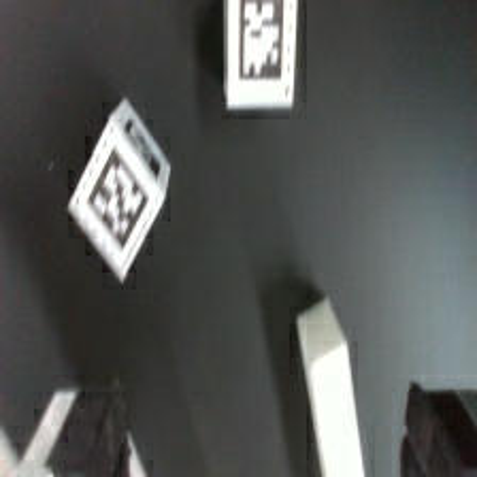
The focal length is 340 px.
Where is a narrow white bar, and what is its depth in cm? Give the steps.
Pixel: (324, 354)
Endpoints: (310, 394), (352, 387)
Size in pixels = sqrt((352 - 310)^2 + (394 - 387)^2) = 43 px
Physical size: about 2.4 cm
Distance = focal length * physical size / size in pixels = 340 * 2.4 / 43 = 19.0 cm
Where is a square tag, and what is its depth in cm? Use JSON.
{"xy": [122, 190], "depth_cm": 15.6}
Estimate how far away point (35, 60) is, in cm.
16.8
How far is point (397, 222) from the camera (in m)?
0.211
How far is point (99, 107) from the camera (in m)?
0.176
